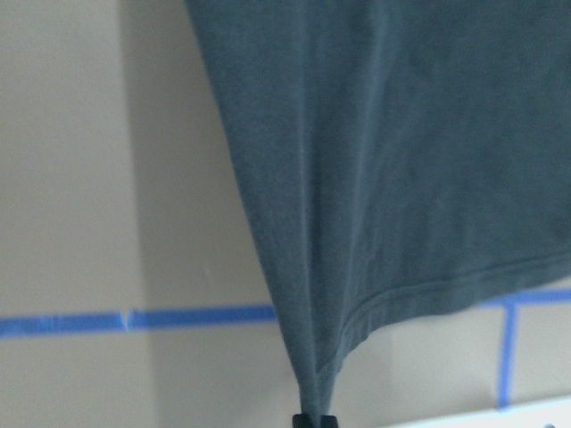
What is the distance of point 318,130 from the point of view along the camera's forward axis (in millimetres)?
206

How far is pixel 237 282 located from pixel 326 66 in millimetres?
119

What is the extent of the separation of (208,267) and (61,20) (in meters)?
0.13

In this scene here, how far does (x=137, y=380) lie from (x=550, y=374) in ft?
0.89

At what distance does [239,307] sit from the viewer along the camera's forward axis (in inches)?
8.70

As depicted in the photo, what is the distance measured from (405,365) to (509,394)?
8.6 centimetres

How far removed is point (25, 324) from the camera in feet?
0.64

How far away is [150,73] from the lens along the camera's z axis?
0.20 meters

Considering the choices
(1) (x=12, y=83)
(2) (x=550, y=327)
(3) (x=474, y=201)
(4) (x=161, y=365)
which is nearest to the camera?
(1) (x=12, y=83)

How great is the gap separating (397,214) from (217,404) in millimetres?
145

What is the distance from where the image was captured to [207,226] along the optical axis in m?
0.21

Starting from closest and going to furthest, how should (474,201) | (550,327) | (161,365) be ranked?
(161,365) < (474,201) < (550,327)

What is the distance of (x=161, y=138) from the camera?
0.664ft

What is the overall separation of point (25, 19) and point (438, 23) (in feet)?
0.68

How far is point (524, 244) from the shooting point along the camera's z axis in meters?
0.26

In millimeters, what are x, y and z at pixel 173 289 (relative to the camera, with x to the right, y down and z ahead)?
(-57, 37, 211)

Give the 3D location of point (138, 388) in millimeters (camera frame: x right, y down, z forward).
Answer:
(-75, 87, 211)

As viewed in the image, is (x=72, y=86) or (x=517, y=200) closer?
(x=72, y=86)

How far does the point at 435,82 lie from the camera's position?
0.782 ft

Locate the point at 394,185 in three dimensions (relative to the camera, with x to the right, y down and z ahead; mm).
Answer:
(62, -18, 238)

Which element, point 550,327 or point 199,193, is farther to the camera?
point 550,327

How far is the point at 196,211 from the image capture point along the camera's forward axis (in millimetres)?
210

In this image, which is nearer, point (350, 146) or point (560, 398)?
point (350, 146)
